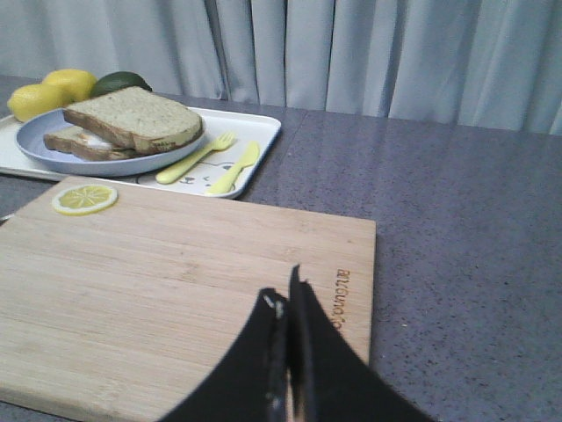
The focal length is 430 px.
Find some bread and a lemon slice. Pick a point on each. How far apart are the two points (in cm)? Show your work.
Bread: at (139, 120), depth ≈ 50.4 cm
Lemon slice: at (82, 200), depth ≈ 42.3 cm
Difference across the image ≈ 9.6 cm
Depth difference = 50.4 - 42.3 = 8.1 cm
Straight-line distance = √(difference across the image² + depth difference²) = √(9.6² + 8.1²) = 12.6 cm
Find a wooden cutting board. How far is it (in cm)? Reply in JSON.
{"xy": [126, 299], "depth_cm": 31.5}
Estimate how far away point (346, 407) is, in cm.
6.4
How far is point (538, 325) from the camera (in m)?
0.33
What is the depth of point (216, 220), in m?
0.41
